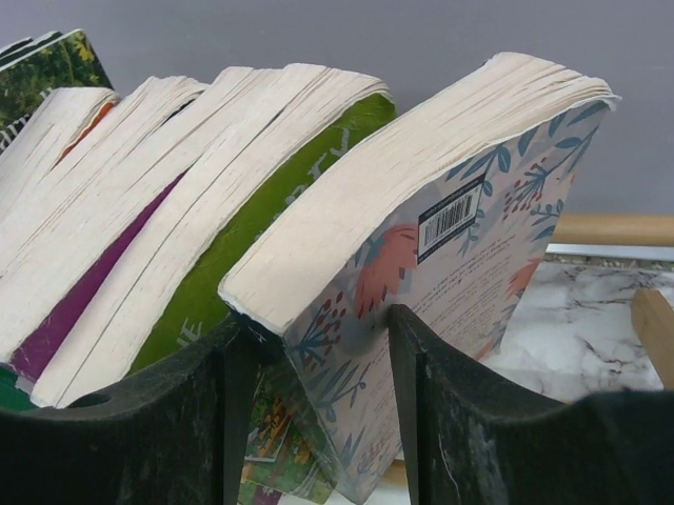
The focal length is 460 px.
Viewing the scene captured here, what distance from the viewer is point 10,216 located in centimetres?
14.5

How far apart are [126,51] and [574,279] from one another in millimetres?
336

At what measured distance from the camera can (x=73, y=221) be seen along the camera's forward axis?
0.138 meters

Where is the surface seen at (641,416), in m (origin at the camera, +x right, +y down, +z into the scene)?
(0.022, 0.012, 0.033)

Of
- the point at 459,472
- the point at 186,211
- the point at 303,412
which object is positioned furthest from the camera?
the point at 303,412

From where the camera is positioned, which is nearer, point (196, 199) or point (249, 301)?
point (249, 301)

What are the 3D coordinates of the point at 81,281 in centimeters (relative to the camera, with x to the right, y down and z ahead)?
(-6.9, 0.8, 12.4)

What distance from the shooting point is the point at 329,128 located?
0.142 m

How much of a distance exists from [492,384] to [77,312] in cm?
10.5

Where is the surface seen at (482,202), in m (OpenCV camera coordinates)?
(0.045, -0.015, 0.139)

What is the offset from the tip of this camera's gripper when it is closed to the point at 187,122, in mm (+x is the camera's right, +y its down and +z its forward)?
(-45, -63, 5)

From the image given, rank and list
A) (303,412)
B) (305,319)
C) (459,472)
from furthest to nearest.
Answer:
(303,412)
(305,319)
(459,472)

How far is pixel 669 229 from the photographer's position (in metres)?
0.201

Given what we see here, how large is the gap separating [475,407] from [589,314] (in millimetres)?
296

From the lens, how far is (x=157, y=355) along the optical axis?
11.4 cm

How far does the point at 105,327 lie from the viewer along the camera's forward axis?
11.7cm

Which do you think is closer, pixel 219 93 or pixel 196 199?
pixel 196 199

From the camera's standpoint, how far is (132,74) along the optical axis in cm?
29.2

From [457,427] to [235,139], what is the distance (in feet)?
0.367

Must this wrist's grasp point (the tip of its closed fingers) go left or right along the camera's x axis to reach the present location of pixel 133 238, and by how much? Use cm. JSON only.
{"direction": "left", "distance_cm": 5.3}

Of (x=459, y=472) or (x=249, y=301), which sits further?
(x=249, y=301)

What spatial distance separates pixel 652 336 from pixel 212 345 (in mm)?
277

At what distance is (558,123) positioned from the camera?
0.135 meters

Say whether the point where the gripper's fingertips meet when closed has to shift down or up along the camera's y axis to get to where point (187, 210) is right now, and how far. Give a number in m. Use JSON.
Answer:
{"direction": "up", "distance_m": 0.031}

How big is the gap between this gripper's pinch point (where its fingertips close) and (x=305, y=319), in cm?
3.9

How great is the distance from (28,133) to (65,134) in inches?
0.68

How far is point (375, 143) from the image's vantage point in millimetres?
129
